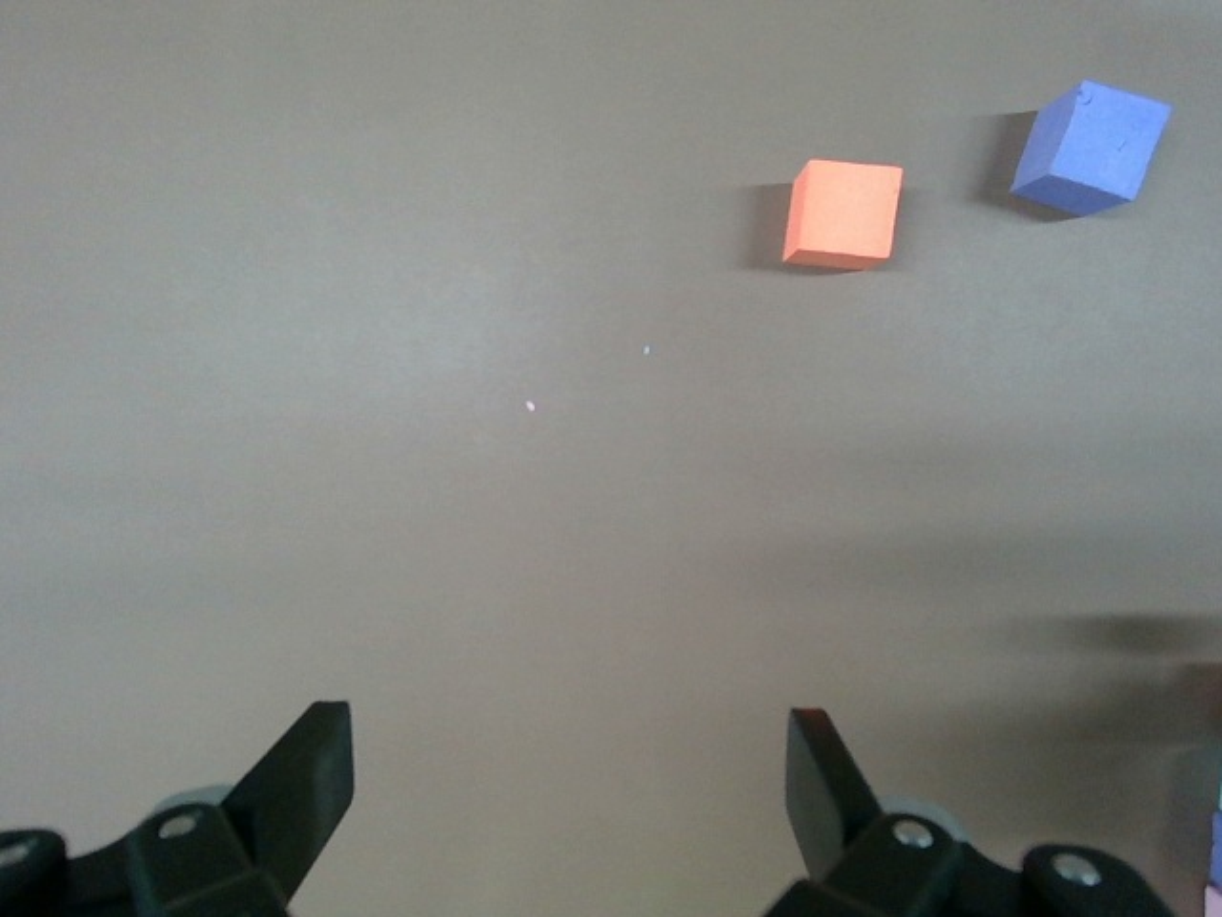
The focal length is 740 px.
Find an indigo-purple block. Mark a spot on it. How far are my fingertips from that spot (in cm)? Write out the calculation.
Where the fingertips would meet: pixel (570, 746), depth: about 16.4 cm
Indigo-purple block: pixel (1089, 153), depth: about 48.1 cm
Forward = object depth - fingertip depth = 48.1 - 16.4 = 31.7 cm
Right of the fingertips: about 32.0 cm
Down from the fingertips: about -26.7 cm
Distance = sqrt(forward^2 + right^2 + down^2) = sqrt(31.7^2 + 32.0^2 + (-26.7)^2) = 52.4 cm
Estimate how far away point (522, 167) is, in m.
0.556
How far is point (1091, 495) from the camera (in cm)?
56.9
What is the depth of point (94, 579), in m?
0.614
